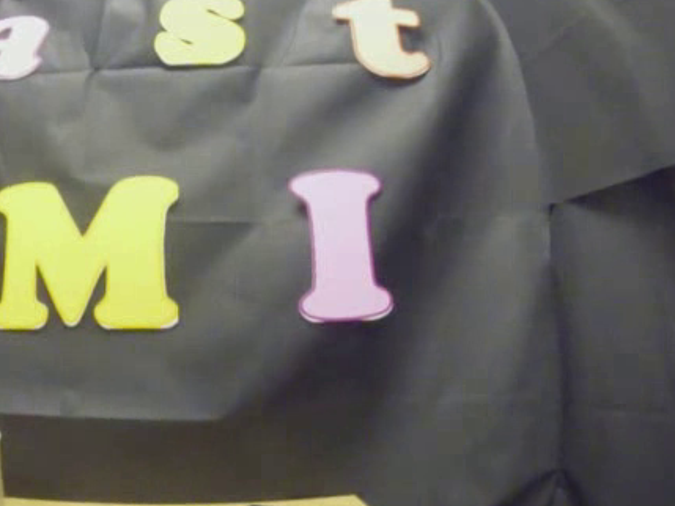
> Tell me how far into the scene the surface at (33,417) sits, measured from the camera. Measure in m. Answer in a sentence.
Seen from the camera, the surface at (33,417) lies at a depth of 0.728 m.
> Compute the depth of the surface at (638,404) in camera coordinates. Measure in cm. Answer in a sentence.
The distance from the camera to the surface at (638,404) is 71.4 cm.
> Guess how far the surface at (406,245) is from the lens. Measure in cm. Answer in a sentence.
Measured from the camera, the surface at (406,245) is 94.0 cm away.
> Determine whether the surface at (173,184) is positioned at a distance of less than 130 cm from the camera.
yes
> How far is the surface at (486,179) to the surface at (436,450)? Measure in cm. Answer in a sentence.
The surface at (436,450) lies at a distance from the surface at (486,179) of about 58.7 cm.
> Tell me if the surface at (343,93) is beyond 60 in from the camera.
no
